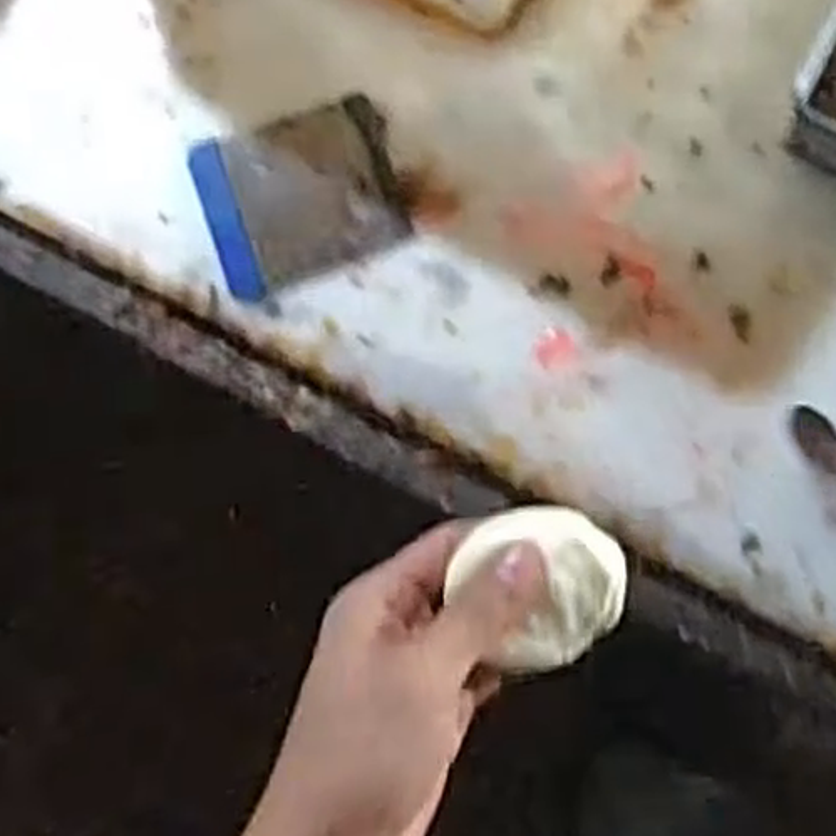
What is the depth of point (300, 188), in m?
0.704
